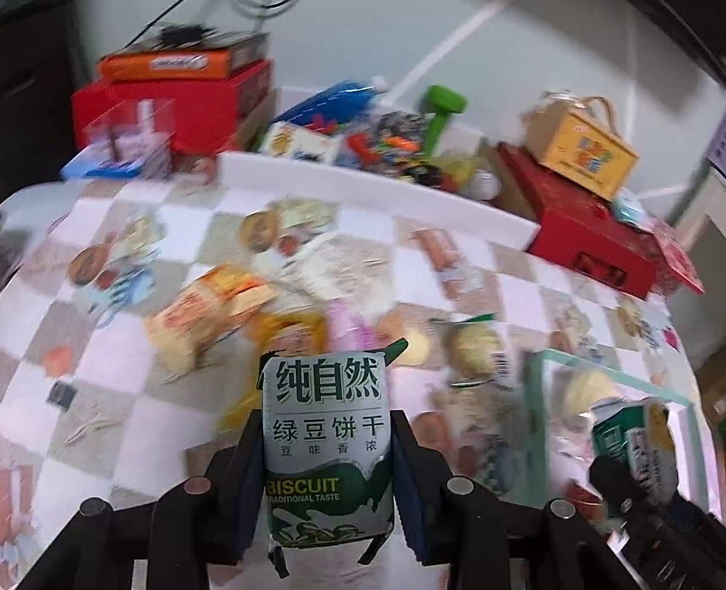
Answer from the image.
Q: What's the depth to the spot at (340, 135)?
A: ~535 mm
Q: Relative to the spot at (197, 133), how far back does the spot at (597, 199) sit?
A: ~147 mm
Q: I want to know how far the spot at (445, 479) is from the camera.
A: ~81 mm
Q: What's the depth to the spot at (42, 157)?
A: ~365 mm
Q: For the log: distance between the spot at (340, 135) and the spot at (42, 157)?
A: ~501 mm
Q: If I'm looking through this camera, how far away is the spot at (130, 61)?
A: ~365 mm
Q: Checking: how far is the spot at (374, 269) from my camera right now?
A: ~337 mm
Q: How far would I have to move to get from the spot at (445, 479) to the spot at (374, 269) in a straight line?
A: ~266 mm
